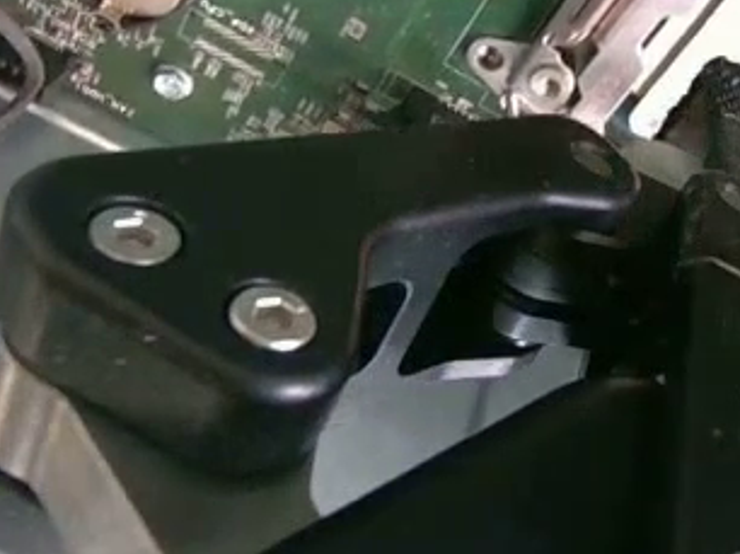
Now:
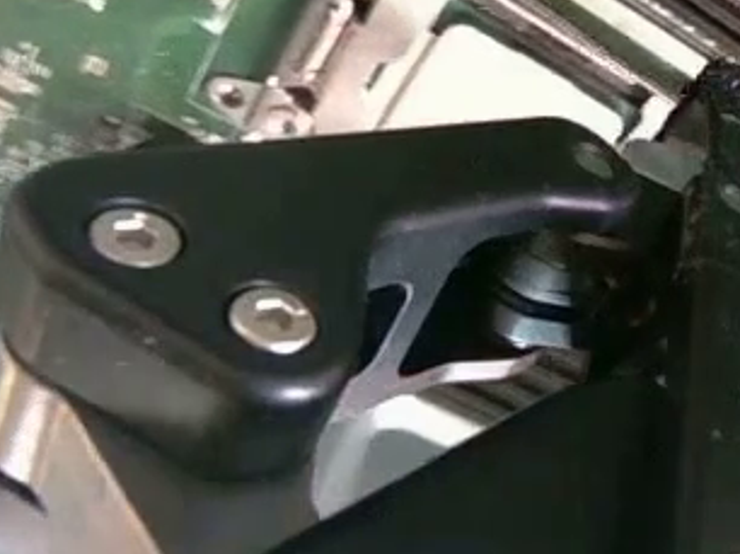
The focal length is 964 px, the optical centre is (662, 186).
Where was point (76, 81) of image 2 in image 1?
[332, 45]
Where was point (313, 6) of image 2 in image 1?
out of view
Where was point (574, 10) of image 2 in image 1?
out of view
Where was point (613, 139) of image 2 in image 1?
out of view
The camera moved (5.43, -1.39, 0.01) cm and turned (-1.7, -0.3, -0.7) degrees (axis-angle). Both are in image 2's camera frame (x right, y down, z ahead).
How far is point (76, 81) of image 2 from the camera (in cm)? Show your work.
Match in image 1: (332, 45)
Lens distortion: too large to triangulate
Depth: about 19.6 cm
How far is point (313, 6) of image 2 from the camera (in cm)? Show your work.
Match in image 1: out of view, so can't triangulate
Depth: about 17.6 cm
